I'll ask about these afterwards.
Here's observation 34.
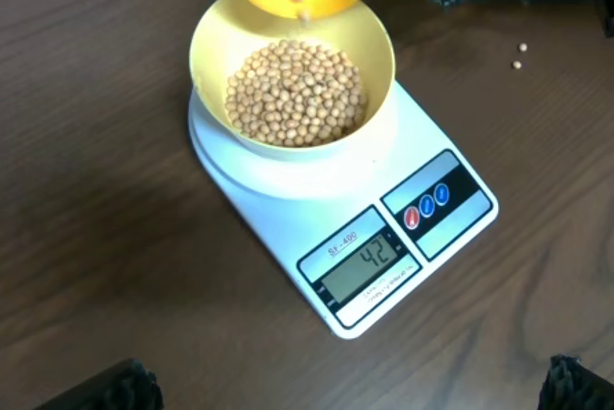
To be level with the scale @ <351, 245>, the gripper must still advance 191 mm.
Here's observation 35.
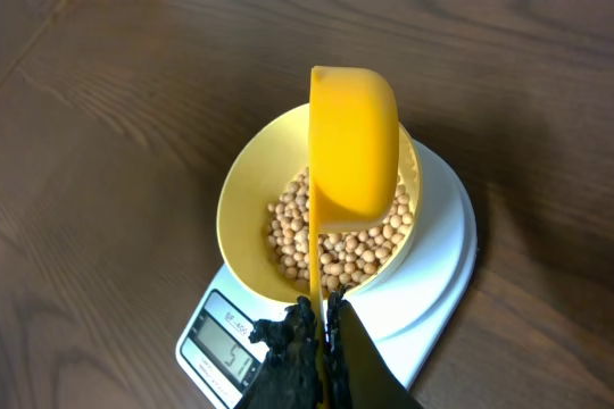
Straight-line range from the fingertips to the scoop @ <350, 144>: 56 mm.
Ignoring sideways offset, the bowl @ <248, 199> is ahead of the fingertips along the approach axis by 142 mm.
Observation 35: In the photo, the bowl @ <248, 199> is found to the left of the gripper.
